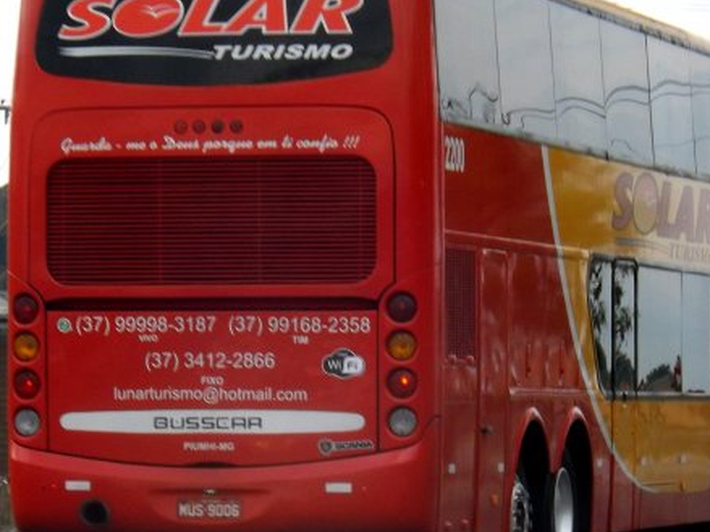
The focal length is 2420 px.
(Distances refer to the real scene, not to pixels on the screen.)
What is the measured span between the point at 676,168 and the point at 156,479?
7.16 m

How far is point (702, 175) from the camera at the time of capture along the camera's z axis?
2089cm

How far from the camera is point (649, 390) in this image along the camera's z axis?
19437 millimetres

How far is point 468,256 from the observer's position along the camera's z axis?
15.3 metres

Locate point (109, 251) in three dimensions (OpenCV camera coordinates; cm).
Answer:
(-151, -9, 1489)

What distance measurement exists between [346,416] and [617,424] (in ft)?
15.1

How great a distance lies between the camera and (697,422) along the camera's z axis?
815 inches

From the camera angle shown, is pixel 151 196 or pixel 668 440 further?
pixel 668 440

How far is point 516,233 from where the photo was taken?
16318mm

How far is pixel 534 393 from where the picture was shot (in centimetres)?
1667

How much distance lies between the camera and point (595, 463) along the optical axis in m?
17.9

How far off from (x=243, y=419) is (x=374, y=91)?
6.99 feet

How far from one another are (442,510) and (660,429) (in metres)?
5.46

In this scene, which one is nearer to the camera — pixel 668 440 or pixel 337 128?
pixel 337 128

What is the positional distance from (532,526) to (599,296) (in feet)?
7.13

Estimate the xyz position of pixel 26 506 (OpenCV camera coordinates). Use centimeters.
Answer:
(-201, 148, 1483)

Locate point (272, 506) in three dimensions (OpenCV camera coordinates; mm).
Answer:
(-490, 1432, 14374)

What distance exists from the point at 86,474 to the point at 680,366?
23.3ft

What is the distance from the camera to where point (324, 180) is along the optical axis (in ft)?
47.9

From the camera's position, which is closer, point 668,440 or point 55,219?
point 55,219

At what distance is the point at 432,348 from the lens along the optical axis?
14.5 m
